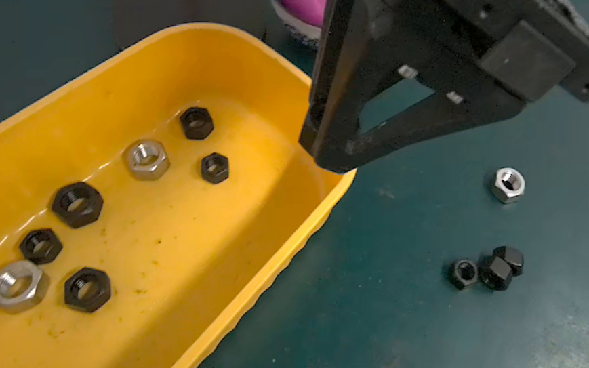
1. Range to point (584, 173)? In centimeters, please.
The camera is 35.1 cm from point (584, 173).
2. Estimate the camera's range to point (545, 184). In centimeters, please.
It's 34.5 cm away.
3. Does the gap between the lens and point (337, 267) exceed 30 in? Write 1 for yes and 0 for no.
0
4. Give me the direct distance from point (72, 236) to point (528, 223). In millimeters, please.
That's roughly 313 mm.
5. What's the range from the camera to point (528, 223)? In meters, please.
About 0.328 m from the camera.
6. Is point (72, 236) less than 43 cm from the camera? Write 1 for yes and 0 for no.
1
